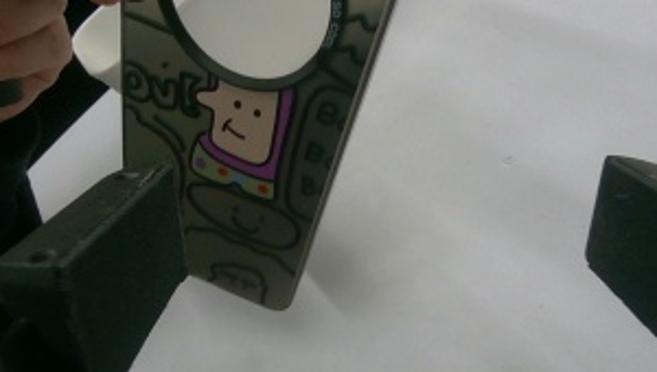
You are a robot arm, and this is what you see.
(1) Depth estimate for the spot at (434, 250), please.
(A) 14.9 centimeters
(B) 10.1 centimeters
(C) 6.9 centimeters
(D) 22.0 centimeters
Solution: (D) 22.0 centimeters
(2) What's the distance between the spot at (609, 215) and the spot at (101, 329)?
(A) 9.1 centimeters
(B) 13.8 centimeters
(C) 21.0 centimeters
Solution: (A) 9.1 centimeters
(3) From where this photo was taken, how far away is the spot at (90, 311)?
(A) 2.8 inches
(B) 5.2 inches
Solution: (A) 2.8 inches
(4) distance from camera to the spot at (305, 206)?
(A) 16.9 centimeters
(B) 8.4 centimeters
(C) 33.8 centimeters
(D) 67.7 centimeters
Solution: (A) 16.9 centimeters
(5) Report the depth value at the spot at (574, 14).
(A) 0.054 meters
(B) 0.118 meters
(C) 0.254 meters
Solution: (C) 0.254 meters
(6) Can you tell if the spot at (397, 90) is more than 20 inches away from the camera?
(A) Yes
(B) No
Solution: (B) No
